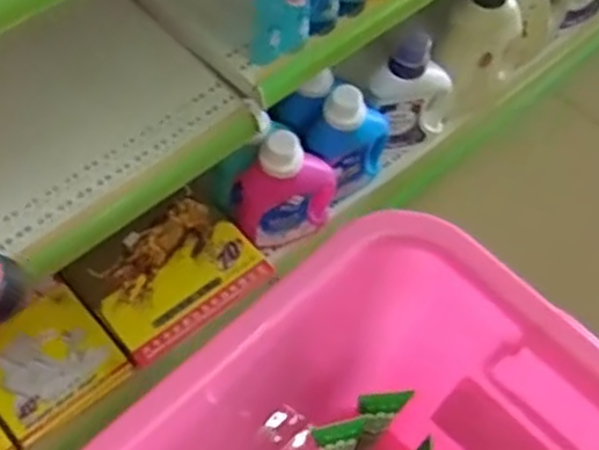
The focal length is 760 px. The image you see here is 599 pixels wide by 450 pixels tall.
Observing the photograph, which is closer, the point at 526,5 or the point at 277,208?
the point at 277,208

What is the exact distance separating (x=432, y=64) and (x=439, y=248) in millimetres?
715

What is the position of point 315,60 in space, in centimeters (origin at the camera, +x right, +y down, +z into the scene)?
(1.9, -19.1, 88.3)

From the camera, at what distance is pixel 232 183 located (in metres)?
1.109

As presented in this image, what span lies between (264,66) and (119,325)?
1.422 ft

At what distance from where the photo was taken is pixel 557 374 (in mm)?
495

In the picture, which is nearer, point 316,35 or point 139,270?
point 316,35

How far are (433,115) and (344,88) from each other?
10.41 inches

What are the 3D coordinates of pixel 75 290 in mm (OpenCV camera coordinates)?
(-318, 93, 1072)

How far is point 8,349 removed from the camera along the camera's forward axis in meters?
1.029

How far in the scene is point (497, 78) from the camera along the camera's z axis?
129.9 cm

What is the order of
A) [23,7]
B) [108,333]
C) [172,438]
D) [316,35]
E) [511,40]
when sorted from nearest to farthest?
1. [172,438]
2. [23,7]
3. [316,35]
4. [108,333]
5. [511,40]

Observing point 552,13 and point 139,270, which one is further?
point 552,13

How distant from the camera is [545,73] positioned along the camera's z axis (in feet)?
4.652

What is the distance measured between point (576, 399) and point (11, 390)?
30.14 inches

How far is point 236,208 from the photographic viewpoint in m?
1.119

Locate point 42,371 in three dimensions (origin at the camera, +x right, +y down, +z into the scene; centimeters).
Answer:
(-34.9, 19.9, 102.1)

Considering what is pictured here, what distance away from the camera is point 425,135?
1.263 metres

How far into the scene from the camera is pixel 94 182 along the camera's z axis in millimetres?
806

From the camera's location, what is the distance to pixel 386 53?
115.1cm

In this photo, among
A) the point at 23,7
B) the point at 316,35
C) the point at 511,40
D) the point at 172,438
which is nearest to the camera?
the point at 172,438

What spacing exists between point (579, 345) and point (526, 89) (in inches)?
40.23

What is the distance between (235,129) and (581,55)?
90.1cm
